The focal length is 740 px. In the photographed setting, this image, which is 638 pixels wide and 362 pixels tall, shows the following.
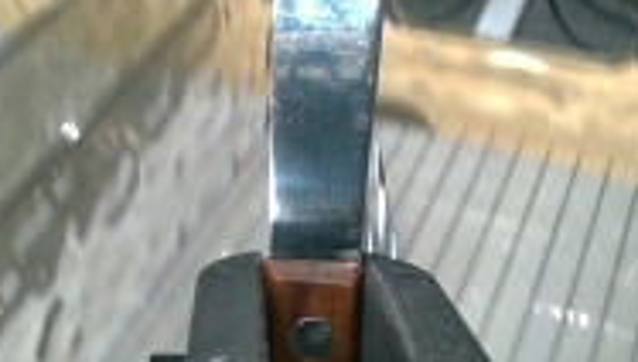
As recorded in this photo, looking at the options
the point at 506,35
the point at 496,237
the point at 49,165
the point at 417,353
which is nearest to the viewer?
the point at 417,353

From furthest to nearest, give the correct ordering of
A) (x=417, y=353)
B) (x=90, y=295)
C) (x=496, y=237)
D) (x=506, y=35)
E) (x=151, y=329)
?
(x=506, y=35), (x=496, y=237), (x=151, y=329), (x=90, y=295), (x=417, y=353)

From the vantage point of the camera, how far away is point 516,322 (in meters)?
0.226

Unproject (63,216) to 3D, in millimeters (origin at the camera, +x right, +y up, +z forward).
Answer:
(-64, -9, 181)

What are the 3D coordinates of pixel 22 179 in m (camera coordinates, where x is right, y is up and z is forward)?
(-0.068, 0.001, 0.164)

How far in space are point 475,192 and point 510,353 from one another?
0.212ft

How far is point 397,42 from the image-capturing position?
0.942 ft

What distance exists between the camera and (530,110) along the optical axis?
0.281m

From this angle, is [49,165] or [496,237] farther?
[496,237]

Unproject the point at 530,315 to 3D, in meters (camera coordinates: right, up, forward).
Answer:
(0.063, -0.041, 0.228)

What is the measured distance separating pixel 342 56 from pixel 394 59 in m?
0.206

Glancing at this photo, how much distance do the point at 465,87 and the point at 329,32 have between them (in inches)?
8.08

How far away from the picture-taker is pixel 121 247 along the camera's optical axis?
0.212 m

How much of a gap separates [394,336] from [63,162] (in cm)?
12.2

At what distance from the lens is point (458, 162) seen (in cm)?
27.5

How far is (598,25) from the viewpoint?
0.847 feet

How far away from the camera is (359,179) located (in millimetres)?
90

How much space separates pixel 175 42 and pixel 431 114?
4.42 inches

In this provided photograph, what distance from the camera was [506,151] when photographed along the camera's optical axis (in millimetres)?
279

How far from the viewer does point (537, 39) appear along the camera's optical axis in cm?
27.0

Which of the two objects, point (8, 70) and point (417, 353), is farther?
point (8, 70)

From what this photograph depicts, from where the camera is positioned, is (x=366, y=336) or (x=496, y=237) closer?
(x=366, y=336)

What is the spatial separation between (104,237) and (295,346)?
12.8 cm
